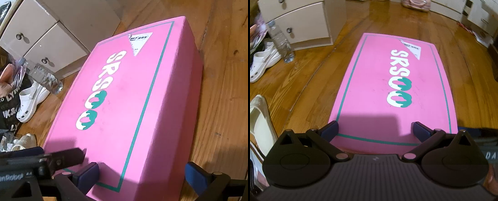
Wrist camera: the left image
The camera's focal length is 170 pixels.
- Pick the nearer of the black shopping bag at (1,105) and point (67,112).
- It's point (67,112).
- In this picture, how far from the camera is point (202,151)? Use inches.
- Around 8.5 inches.
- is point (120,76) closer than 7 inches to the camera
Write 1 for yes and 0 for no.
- 0
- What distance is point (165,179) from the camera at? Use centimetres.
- Its depth is about 15.8 centimetres.
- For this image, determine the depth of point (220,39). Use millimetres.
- Roughly 328 millimetres.
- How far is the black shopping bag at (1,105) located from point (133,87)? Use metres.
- 0.743 metres or so.
